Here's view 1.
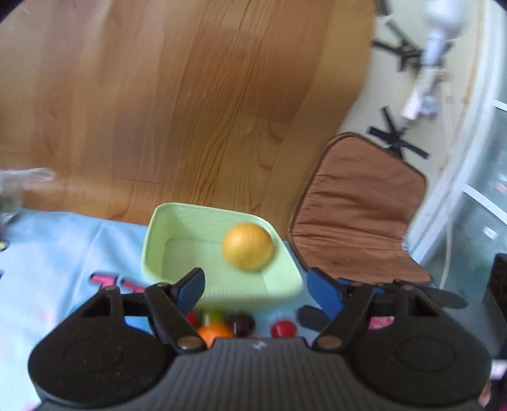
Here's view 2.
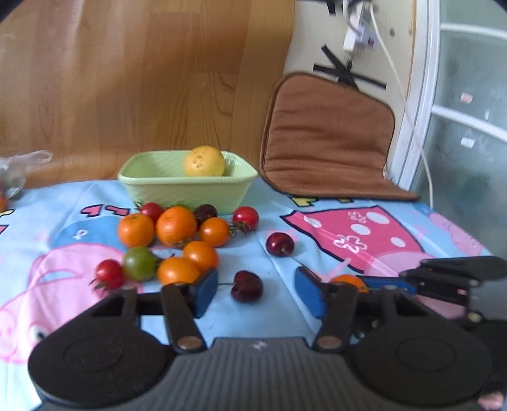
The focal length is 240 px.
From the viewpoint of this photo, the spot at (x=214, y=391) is 41 mm away.
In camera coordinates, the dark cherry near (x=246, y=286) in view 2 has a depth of 167 mm.
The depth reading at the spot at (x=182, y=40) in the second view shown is 306 mm.
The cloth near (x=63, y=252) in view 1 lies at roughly 212 mm from the camera.
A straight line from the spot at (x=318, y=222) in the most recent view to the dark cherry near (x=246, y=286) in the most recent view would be 170 mm long.
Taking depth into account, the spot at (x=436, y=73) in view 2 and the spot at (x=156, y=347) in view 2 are 754 mm apart.
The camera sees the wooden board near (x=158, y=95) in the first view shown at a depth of 272 mm.
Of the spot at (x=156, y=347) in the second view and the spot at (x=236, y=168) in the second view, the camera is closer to the spot at (x=156, y=347) in the second view.
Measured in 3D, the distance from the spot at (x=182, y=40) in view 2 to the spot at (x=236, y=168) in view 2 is 257 mm.
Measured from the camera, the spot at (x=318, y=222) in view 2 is 306 mm away.
